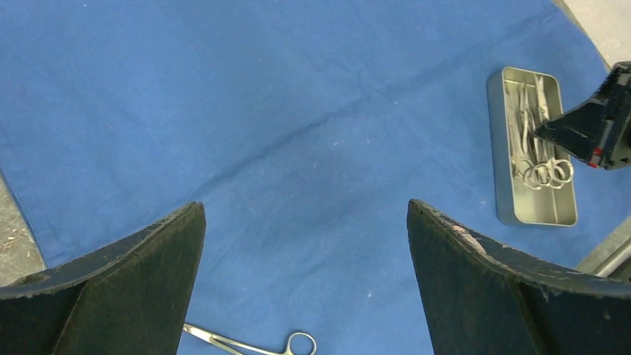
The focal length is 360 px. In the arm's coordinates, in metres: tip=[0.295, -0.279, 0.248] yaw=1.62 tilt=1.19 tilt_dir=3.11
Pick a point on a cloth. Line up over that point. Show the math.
Cloth: at (263, 90)
Going straight down, the gripper lands at: (260, 249)
Error right in the picture: about -0.004 m
Error up in the picture: about 0.172 m
Picture right, in the arm's axes = (cos(yaw), sin(yaw)) = (cos(1.62), sin(1.62)) = (-0.049, 0.999)
Picture up, in the arm's axes = (-sin(yaw), cos(yaw)) = (-0.999, -0.049)
Move = error right * picture right + error up * picture up = -0.004 * (-0.049, 0.999) + 0.172 * (-0.999, -0.049) = (-0.172, -0.012) m
Goal = tip + move = (0.295, -0.279) + (-0.172, -0.012) = (0.123, -0.291) m
Length of the move = sqrt((-0.172)^2 + (-0.012)^2) = 0.172 m
Lined up already (within 0.02 m)? 0.172 >= 0.02, so no
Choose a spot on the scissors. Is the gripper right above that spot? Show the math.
Scissors: at (221, 342)
Going straight down, the gripper lands at: (260, 249)
Error right in the picture: about -0.032 m
Error up in the picture: about -0.085 m
Picture right, in the arm's axes = (cos(yaw), sin(yaw)) = (cos(1.62), sin(1.62)) = (-0.049, 0.999)
Picture up, in the arm's axes = (-sin(yaw), cos(yaw)) = (-0.999, -0.049)
Move = error right * picture right + error up * picture up = -0.032 * (-0.049, 0.999) + (-0.085) * (-0.999, -0.049) = (0.086, -0.028) m
Goal = tip + move = (0.295, -0.279) + (0.086, -0.028) = (0.381, -0.307) m
Length of the move = sqrt(0.086^2 + (-0.028)^2) = 0.090 m
Lined up (within 0.02 m)? 0.090 >= 0.02, so no
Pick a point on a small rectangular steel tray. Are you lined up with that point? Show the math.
Small rectangular steel tray: at (528, 207)
Going straight down, the gripper lands at: (260, 249)
Error right in the picture: about 0.321 m
Error up in the picture: about 0.052 m
Picture right, in the arm's axes = (cos(yaw), sin(yaw)) = (cos(1.62), sin(1.62)) = (-0.049, 0.999)
Picture up, in the arm's axes = (-sin(yaw), cos(yaw)) = (-0.999, -0.049)
Move = error right * picture right + error up * picture up = 0.321 * (-0.049, 0.999) + 0.052 * (-0.999, -0.049) = (-0.068, 0.318) m
Goal = tip + move = (0.295, -0.279) + (-0.068, 0.318) = (0.227, 0.039) m
Length of the move = sqrt((-0.068)^2 + 0.318^2) = 0.325 m
Lined up (within 0.02 m)? 0.325 >= 0.02, so no
